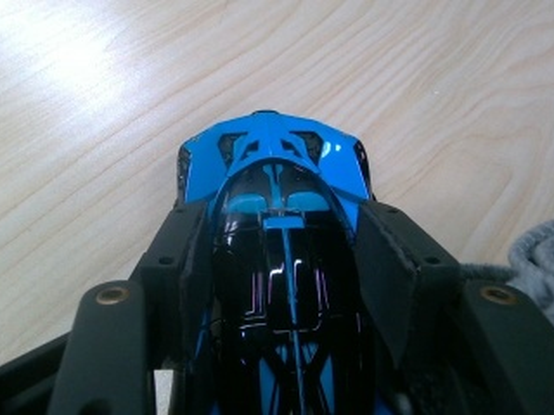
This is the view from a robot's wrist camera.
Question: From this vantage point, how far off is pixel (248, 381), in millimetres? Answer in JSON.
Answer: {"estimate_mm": 79}

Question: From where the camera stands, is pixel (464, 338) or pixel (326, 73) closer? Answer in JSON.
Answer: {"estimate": "pixel (464, 338)"}

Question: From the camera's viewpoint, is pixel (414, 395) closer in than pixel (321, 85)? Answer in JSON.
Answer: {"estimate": true}

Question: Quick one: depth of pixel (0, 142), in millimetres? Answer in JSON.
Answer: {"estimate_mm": 153}

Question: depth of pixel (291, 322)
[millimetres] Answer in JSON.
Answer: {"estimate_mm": 84}

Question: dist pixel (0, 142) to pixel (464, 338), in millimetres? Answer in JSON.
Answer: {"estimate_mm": 182}

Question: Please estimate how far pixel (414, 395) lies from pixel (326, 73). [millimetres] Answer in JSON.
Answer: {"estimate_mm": 153}

